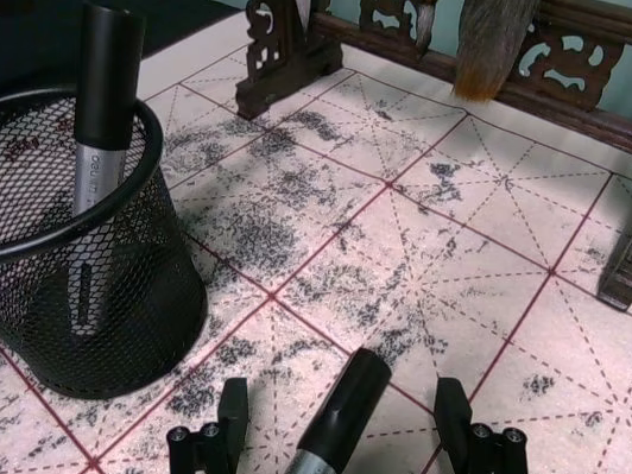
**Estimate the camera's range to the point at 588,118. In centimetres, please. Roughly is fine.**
The point at 588,118 sits about 22 centimetres away.

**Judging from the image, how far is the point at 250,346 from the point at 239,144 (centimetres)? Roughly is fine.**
About 15 centimetres apart.

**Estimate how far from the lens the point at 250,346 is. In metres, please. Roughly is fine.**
Looks like 0.21 metres.

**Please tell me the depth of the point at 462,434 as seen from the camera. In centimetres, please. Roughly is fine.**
About 14 centimetres from the camera.

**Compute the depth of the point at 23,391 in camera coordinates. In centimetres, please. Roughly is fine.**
Roughly 20 centimetres.

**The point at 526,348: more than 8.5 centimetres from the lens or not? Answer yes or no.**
Yes.

